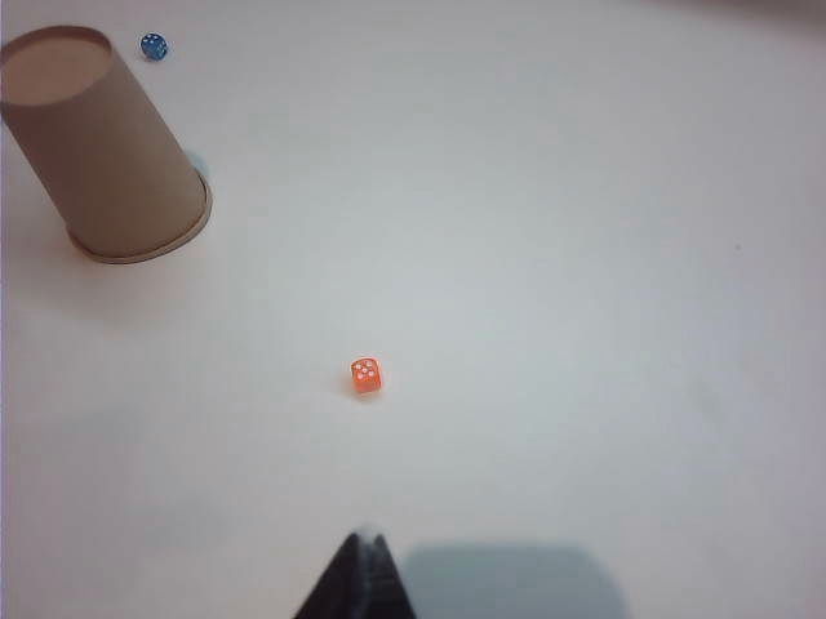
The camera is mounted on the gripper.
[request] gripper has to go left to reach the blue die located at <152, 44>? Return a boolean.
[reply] True
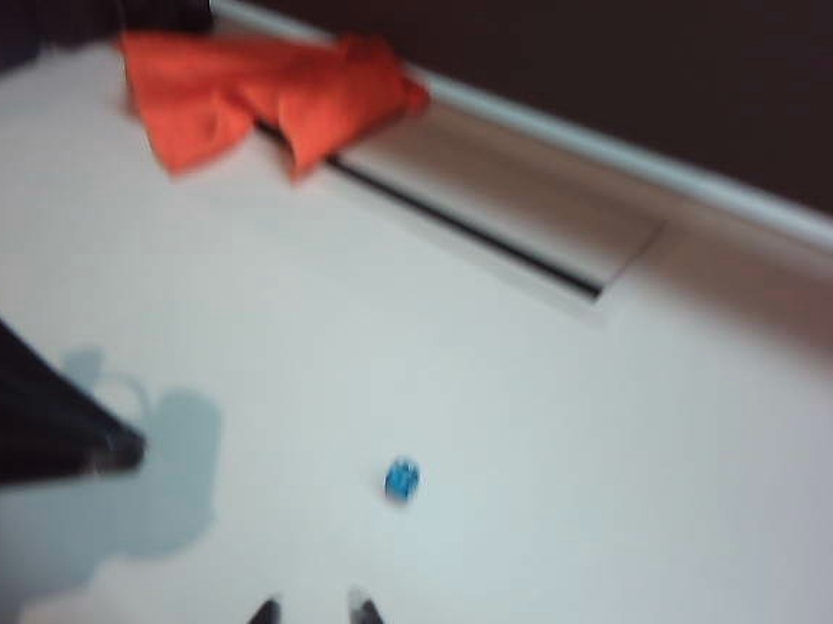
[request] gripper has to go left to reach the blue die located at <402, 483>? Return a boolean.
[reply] False
